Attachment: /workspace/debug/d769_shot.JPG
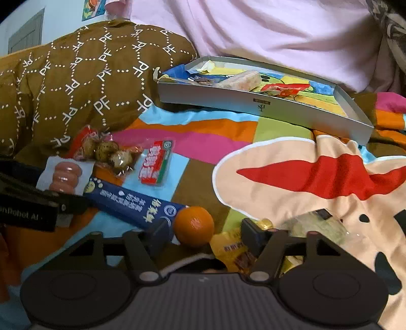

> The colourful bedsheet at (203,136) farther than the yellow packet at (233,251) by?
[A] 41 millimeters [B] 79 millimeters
B
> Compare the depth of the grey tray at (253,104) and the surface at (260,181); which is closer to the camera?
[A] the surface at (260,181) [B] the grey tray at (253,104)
A
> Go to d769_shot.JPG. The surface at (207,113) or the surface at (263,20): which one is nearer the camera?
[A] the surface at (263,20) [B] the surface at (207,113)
B
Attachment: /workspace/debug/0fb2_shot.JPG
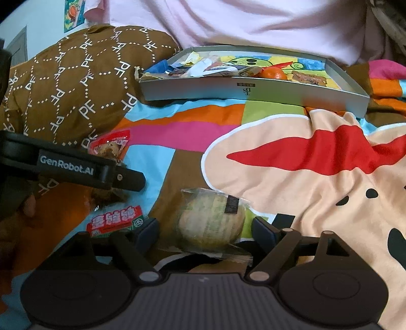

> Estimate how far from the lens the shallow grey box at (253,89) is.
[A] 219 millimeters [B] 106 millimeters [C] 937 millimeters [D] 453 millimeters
A
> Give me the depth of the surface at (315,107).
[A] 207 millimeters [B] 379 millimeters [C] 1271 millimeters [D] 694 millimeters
A
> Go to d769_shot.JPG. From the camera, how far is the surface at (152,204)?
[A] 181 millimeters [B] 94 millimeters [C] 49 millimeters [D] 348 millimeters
A
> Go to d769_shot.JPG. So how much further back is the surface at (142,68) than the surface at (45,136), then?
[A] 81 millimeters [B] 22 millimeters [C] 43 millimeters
A
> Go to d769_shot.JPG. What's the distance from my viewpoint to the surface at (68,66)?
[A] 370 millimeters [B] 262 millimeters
B
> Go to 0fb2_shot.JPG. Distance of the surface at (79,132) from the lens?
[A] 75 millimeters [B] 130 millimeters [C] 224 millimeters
C
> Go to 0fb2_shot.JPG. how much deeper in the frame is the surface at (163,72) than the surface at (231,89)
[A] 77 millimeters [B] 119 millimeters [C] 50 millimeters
A
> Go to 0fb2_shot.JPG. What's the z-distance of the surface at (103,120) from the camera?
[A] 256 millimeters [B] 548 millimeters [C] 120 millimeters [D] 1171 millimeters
A
